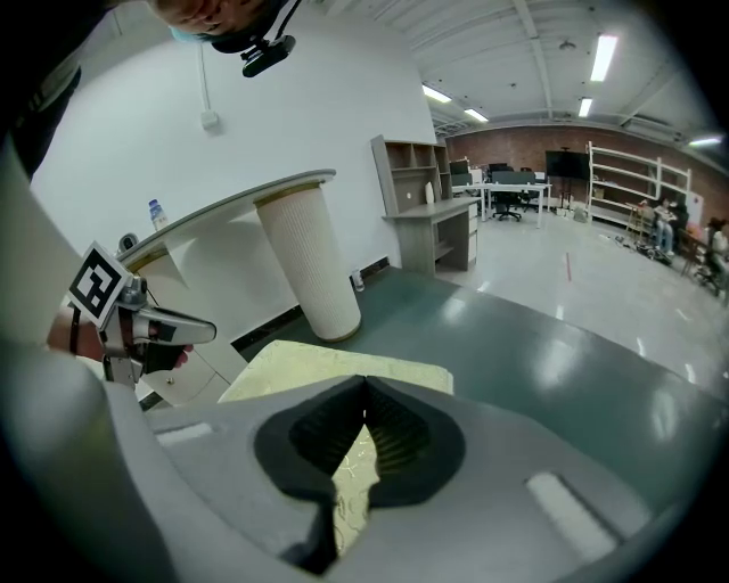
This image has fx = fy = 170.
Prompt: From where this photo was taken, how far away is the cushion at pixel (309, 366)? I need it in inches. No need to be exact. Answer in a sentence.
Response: In this image, the depth of the cushion at pixel (309, 366) is roughly 10 inches.

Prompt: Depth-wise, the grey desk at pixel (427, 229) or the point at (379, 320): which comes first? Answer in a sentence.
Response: Of the point at (379, 320) and the grey desk at pixel (427, 229), the one nearer the lens is the point at (379, 320).

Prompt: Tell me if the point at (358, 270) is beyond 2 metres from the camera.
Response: No

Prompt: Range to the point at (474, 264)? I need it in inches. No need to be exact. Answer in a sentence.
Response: Measured from the camera, the point at (474, 264) is 69 inches away.

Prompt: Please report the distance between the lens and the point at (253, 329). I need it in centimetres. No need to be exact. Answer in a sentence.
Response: From the viewpoint of this photo, the point at (253, 329) is 99 centimetres away.

